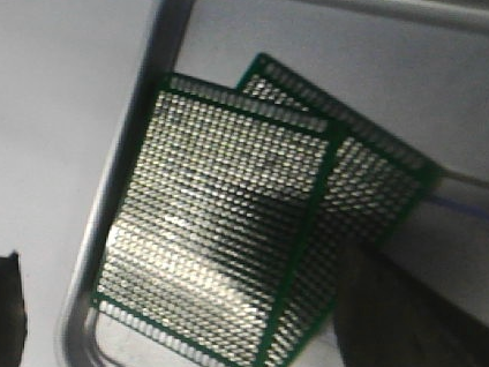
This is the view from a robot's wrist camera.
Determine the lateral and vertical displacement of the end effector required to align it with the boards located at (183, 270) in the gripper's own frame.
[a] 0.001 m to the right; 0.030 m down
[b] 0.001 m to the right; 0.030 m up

a

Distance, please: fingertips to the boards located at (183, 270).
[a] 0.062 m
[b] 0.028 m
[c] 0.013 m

a

